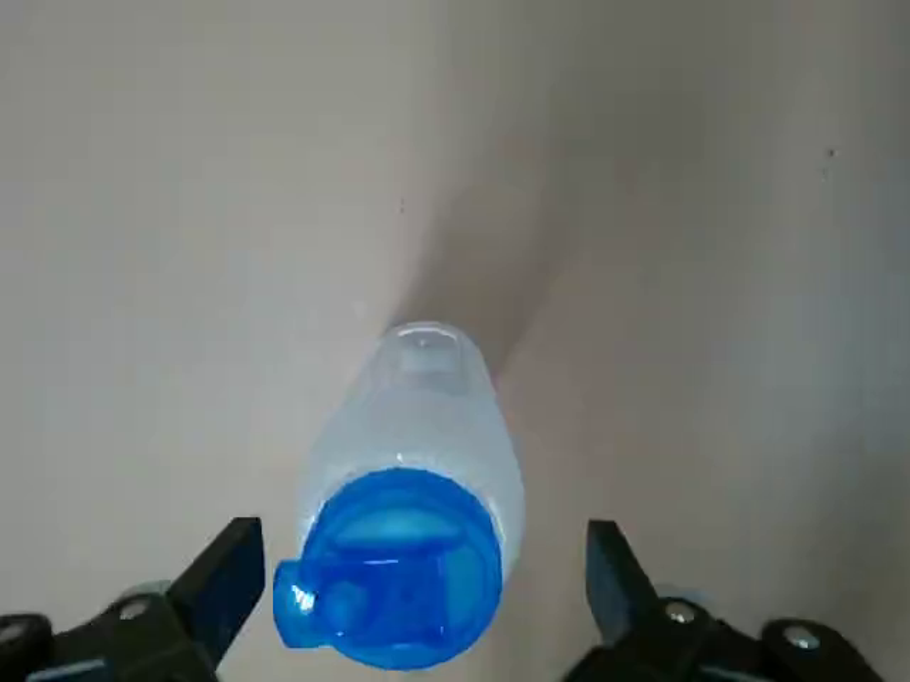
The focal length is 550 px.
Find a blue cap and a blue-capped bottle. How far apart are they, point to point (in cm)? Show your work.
Blue cap: pixel (393, 583), depth ≈ 15.5 cm
Blue-capped bottle: pixel (413, 493), depth ≈ 16.5 cm
Gap across the image ≈ 2.3 cm
Depth gap = 16.5 − 15.5 = 1.0 cm
Total distance = √(gap across the image² + depth gap²) = √(2.3² + 1.0²) = 2.5 cm
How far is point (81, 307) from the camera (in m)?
0.381
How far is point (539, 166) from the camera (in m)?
0.376
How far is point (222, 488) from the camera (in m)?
0.409
